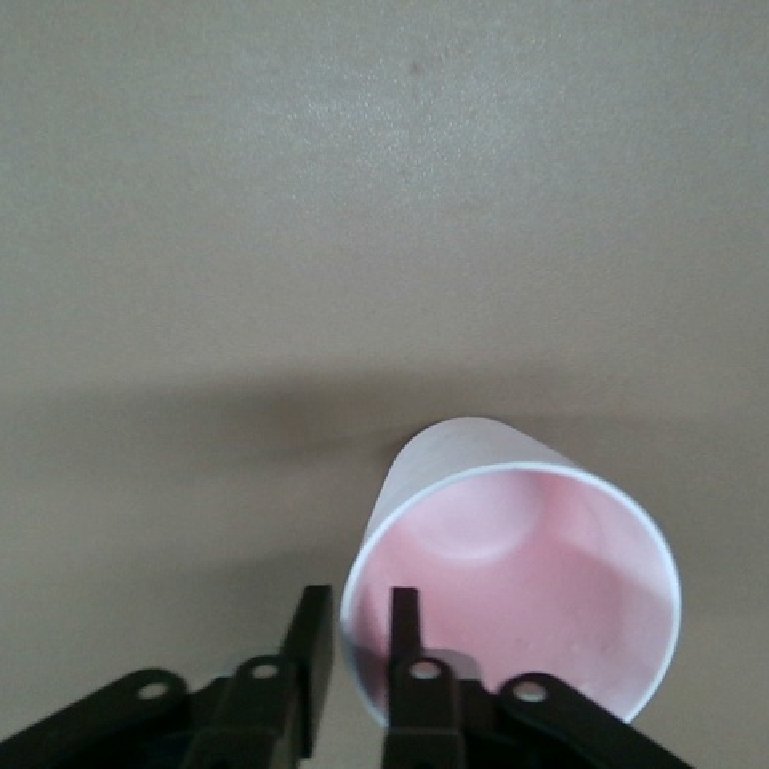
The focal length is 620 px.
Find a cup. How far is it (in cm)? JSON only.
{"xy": [542, 572], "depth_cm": 19.2}
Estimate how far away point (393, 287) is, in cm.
19.8
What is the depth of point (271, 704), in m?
0.108
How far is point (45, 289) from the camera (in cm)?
19.3
